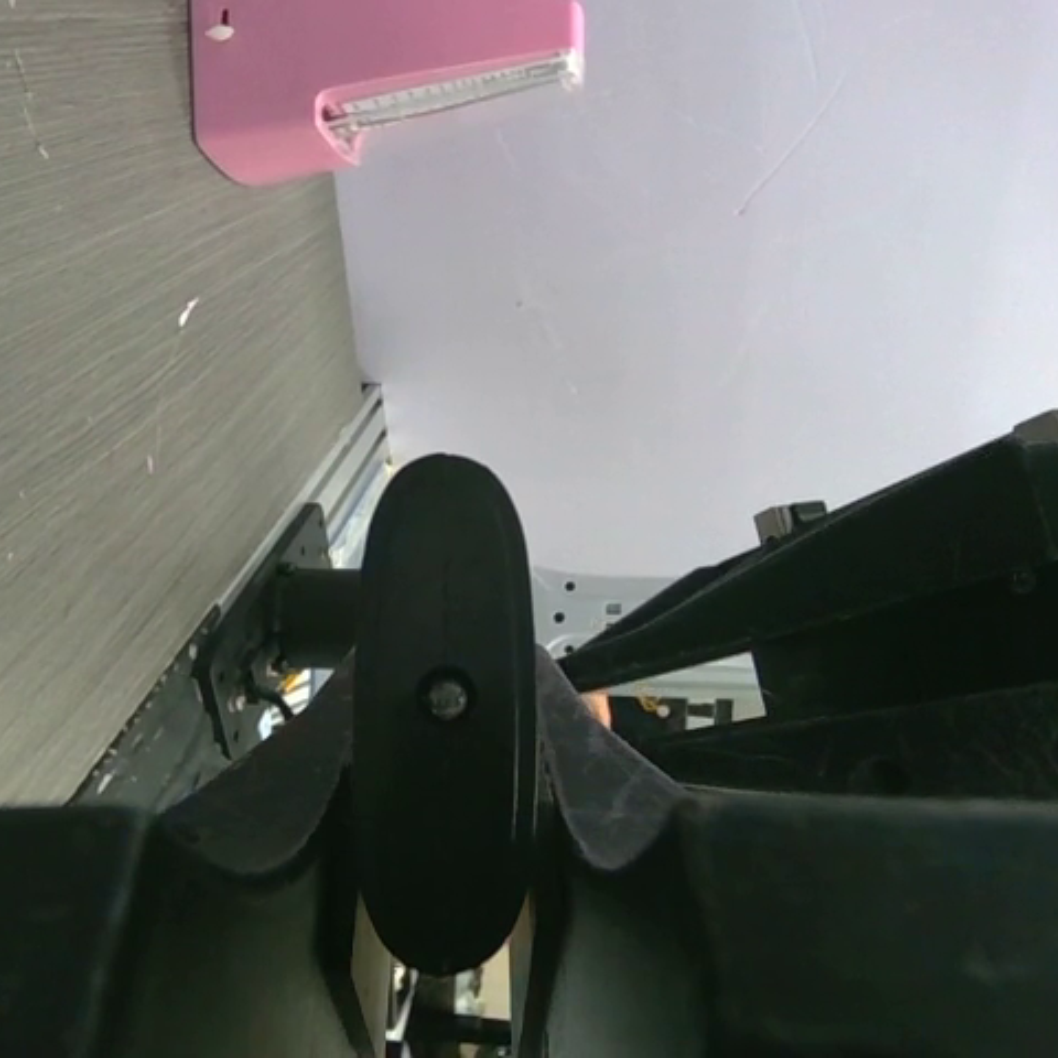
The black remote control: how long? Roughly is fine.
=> Around 42 millimeters.
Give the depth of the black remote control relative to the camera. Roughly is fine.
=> Around 76 millimeters.
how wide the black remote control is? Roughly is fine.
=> Around 15 millimeters.
